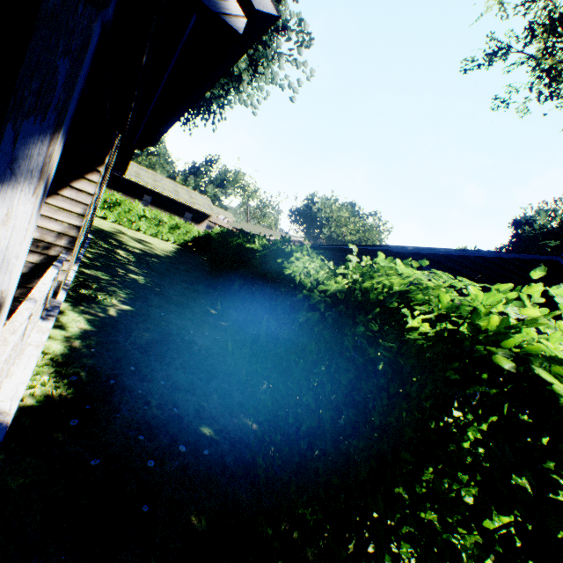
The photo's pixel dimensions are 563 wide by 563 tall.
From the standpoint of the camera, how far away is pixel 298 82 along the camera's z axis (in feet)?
60.2

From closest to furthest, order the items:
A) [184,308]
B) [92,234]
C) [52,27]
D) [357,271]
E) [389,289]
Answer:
[52,27] → [389,289] → [357,271] → [184,308] → [92,234]

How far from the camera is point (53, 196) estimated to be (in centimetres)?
523

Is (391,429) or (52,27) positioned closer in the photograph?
(52,27)

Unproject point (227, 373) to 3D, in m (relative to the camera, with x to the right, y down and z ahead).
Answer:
(-1.15, 1.95, 5.97)

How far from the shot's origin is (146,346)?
18.6 feet

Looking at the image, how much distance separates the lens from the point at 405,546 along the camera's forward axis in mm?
2908

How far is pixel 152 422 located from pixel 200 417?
2.34 feet

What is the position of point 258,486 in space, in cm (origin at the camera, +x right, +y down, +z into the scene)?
(-29, 252, 345)

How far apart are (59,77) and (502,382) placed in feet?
8.84

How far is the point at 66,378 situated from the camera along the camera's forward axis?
3.90 meters

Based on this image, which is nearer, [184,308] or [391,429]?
[391,429]

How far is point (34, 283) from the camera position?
5441mm

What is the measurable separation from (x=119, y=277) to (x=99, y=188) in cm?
331

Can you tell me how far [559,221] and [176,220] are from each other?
60880mm

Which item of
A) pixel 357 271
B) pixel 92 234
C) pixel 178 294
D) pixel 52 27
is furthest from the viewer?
pixel 92 234

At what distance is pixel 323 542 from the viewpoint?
2311mm

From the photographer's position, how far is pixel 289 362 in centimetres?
360

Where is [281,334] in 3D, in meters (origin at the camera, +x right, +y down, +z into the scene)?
(0.01, 0.80, 4.23)

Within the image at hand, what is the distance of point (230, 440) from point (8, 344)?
2904 mm

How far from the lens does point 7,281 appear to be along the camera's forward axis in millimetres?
1408

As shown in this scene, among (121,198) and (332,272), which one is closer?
(332,272)

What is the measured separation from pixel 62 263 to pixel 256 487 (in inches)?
183
